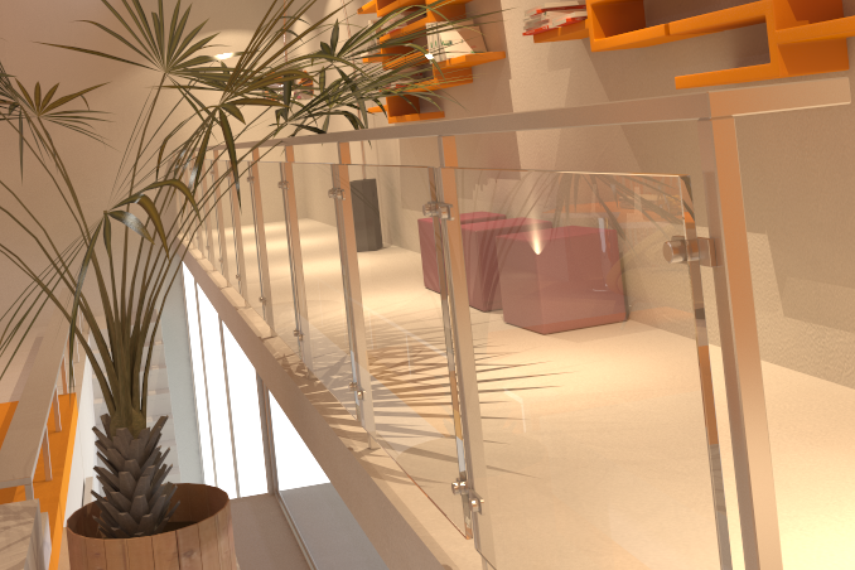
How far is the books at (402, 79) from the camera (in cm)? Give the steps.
Edges: (384, 78), (421, 79)
True span ≈ 23.9 cm
Span in the image = √((421 - 384)² + (79 - 78)²) = 37 px
Focal length ≈ 1120 px
Distance = focal length · true span / span in the image = 1120 · 23.9 / 37 = 723.5 cm
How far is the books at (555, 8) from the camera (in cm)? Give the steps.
Edges: (525, 12), (585, 5)
True span ≈ 25.4 cm
Span in the image = √((585 - 525)² + (12 - 5)²) = 60 px
Distance = focal length · true span / span in the image = 1120 · 25.4 / 60 = 474.1 cm
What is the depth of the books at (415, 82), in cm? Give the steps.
Edges: (393, 83), (431, 82)
True span ≈ 24.4 cm
Span in the image = √((431 - 393)² + (83 - 82)²) = 38 px
Distance = focal length · true span / span in the image = 1120 · 24.4 / 38 = 719.2 cm
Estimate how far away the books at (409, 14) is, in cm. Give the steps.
Edges: (392, 14), (425, 10)
True span ≈ 21.0 cm
Span in the image = √((425 - 392)² + (14 - 10)²) = 33 px
Distance = focal length · true span / span in the image = 1120 · 21.0 / 33 = 712.7 cm
